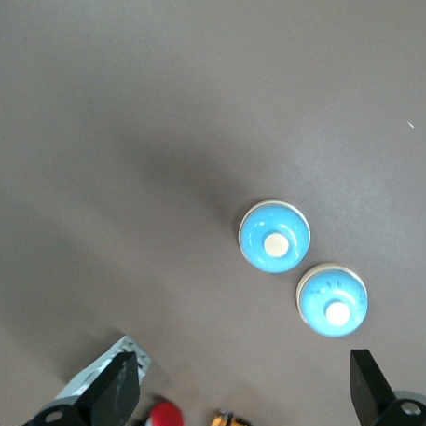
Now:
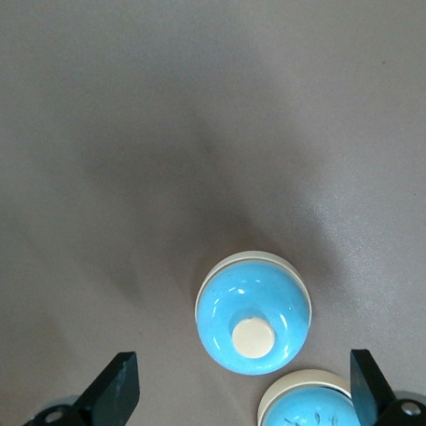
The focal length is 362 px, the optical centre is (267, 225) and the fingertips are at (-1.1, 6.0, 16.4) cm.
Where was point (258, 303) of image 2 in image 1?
[274, 226]
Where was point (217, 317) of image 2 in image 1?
[253, 240]
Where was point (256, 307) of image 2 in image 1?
[273, 228]
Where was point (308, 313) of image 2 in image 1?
[306, 226]
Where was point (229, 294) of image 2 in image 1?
[256, 226]
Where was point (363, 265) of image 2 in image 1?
[333, 190]
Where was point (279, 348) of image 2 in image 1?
[293, 248]
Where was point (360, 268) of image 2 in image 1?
[332, 192]
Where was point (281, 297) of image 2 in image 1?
[287, 220]
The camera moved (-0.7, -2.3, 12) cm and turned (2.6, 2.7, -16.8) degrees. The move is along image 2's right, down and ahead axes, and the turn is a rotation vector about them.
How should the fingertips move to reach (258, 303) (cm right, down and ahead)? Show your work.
In image 1: (274, 226)
Lens distortion: small
With the camera's turn undone = (274, 226) rotated by (-2.6, -2.7, 16.8) degrees = (254, 242)
Disparity in y = 242 − 303 = -61 px
Pixels from centre = 242 − 225 = 17 px
Depth = (focal length × move down − pixels from centre × move ahead) ÷ disparity = (362 × (-2.3) − 17 × 12) ÷ (-61) = (-832.6 − 204) ÷ (-61) = -1036.6 ÷ (-61) = 17.0 cm
Right of the camera = (x − centre x) × depth ÷ focal length = (258 − 267) × 17.0 ÷ 362 = -0.4 cm
Down from the camera = (y − centre y) × depth ÷ focal length = (303 − 225) × 17.0 ÷ 362 = 3.7 cm
From the fingertips = (right, down, depth) − fingertips = (-0.4, 3.7, 17.0) − (-1.1, 6.0, 16.4) = (0.7, -2.3, 0.6) cm
Would the fingertips close on that exact spot? no
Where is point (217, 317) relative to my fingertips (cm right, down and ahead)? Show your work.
In image 1: (253, 240)
Lens distortion: small
With the camera's turn undone = (253, 240) rotated by (-2.6, -2.7, 16.8) degrees = (230, 249)
Disparity in y = 249 − 317 = -68 px
Pixels from centre = 249 − 225 = 24 px
Depth = (focal length × move down − pixels from centre × move ahead) ÷ disparity = (362 × (-2.3) − 24 × 12) ÷ (-68) = (-832.6 − 288) ÷ (-68) = -1120.6 ÷ (-68) = 16.5 cm
Right of the camera = (x − centre x) × depth ÷ focal length = (217 − 267) × 16.5 ÷ 362 = -2.3 cm
Down from the camera = (y − centre y) × depth ÷ focal length = (317 − 225) × 16.5 ÷ 362 = 4.2 cm
From the fingertips = (right, down, depth) − fingertips = (-2.3, 4.2, 16.5) − (-1.1, 6.0, 16.4) = (-1.2, -1.8, 0.1) cm
Would the fingertips close on that exact spot? maybe
